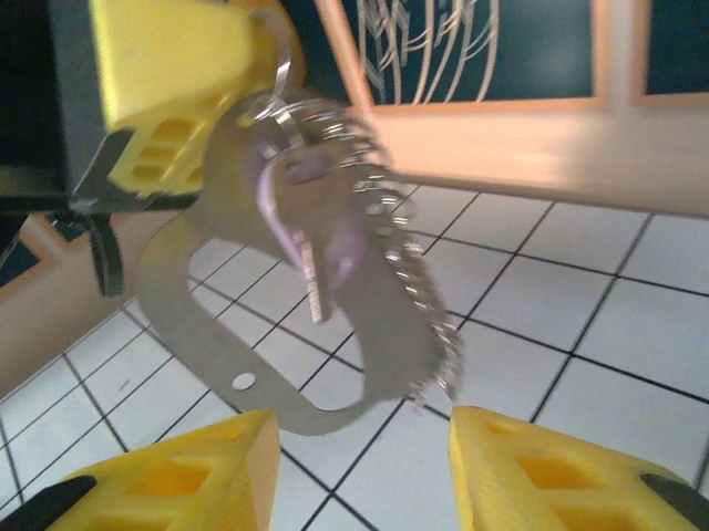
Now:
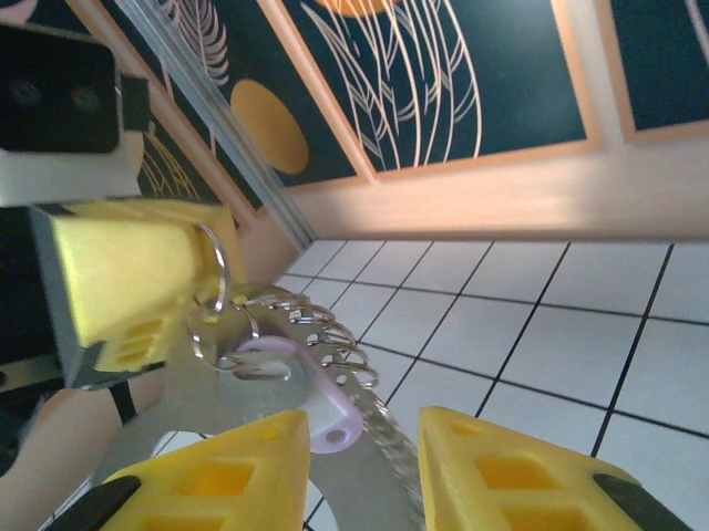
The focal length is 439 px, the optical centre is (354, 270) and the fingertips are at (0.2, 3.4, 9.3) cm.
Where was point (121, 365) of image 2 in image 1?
[134, 182]
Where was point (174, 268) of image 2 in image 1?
[229, 54]
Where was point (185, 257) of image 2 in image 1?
[241, 45]
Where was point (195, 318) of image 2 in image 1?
[238, 117]
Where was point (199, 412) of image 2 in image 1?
[236, 221]
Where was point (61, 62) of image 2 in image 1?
out of view
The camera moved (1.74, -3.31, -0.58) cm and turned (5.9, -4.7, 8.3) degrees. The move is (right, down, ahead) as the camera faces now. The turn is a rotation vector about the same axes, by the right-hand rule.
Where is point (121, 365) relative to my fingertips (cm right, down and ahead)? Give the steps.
In image 1: (134, 182)
Lens distortion: small
Without the rotation = (134, 182) rotated by (-5.9, 4.7, -8.3) degrees = (173, 259)
Disparity in y = 259 - 365 = -106 px
Pixels from centre = 259 - 270 = -11 px
Depth = (focal length · move down - pixels from centre · move ahead) / disparity = (439 · (-3.31) - (-11) · (-0.58)) / (-106) = (-1453.09 - 6.38) / (-106) = -1459.47 / (-106) = 13.8 cm
Right of the camera = (x - centre x) · depth / focal length = (121 - 354) · 13.8 / 439 = -7.3 cm
Down from the camera = (y - centre y) · depth / focal length = (365 - 270) · 13.8 / 439 = 3.0 cm
Offset = (right, down, depth) - fingertips = (-7.3, 3.0, 13.8) - (0.2, 3.4, 9.3) = (-7.5, -0.4, 4.5) cm
Would the fingertips close on that exact spot? no
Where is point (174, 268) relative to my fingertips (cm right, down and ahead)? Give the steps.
In image 1: (229, 54)
Lens distortion: small
Without the rotation = (229, 54) rotated by (-5.9, 4.7, -8.3) degrees = (247, 128)
Disparity in y = 128 - 268 = -140 px
Pixels from centre = 128 - 270 = -142 px
Depth = (focal length · move down - pixels from centre · move ahead) / disparity = (439 · (-3.31) - (-142) · (-0.58)) / (-140) = (-1453.09 - 82.36) / (-140) = -1535.45 / (-140) = 11.0 cm
Right of the camera = (x - centre x) · depth / focal length = (174 - 354) · 11.0 / 439 = -4.5 cm
Down from the camera = (y - centre y) · depth / focal length = (268 - 270) · 11.0 / 439 = -0.1 cm
Offset = (right, down, depth) - fingertips = (-4.5, -0.1, 11.0) - (0.2, 3.4, 9.3) = (-4.7, -3.5, 1.7) cm
Would the fingertips close on that exact spot? no
